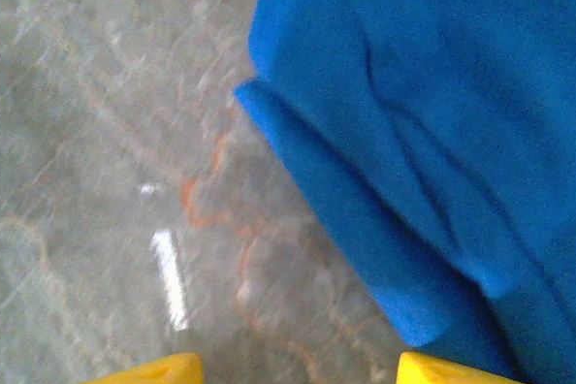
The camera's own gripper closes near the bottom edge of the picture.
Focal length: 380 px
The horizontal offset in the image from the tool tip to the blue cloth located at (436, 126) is 35 mm to the right.
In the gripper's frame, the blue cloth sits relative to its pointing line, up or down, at 53 mm up.
